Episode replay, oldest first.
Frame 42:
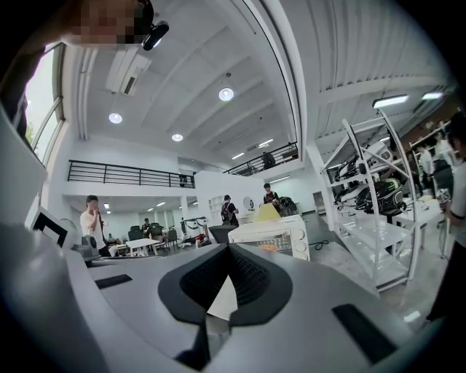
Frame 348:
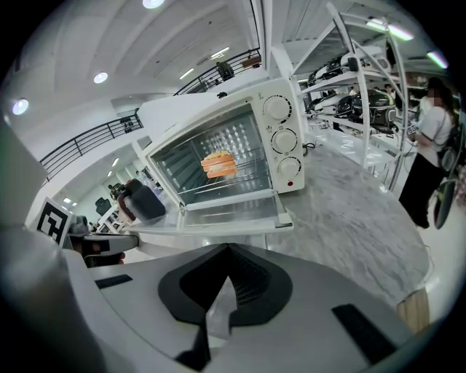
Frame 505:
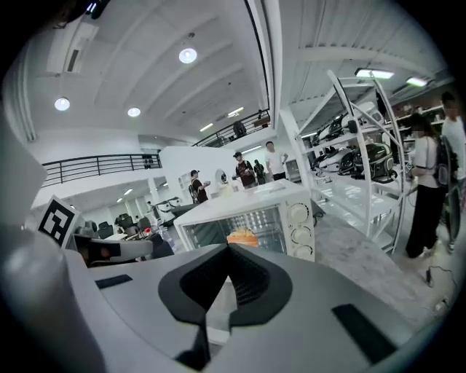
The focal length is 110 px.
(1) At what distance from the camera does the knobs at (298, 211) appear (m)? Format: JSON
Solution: {"result_m": 0.23}
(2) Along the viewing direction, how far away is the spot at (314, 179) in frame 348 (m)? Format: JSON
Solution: {"result_m": 0.29}
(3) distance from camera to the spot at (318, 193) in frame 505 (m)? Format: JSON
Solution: {"result_m": 2.02}
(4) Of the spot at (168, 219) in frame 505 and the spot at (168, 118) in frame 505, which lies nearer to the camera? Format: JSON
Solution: {"result": "spot at (168, 219) in frame 505"}
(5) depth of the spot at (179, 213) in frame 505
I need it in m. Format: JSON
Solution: {"result_m": 1.06}
